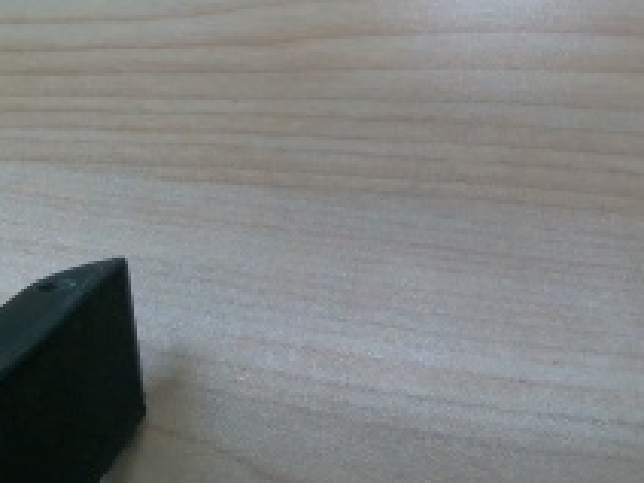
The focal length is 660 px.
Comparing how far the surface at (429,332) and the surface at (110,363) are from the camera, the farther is the surface at (429,332).
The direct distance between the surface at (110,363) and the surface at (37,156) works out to 5.9 centimetres.
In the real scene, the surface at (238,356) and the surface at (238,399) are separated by 0.7 centimetres, point to point.
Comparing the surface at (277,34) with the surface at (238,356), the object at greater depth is the surface at (277,34).
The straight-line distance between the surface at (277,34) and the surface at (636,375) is 9.2 centimetres.
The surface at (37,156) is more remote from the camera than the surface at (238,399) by 2.4 centimetres.
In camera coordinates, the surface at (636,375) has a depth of 9.6 centimetres.
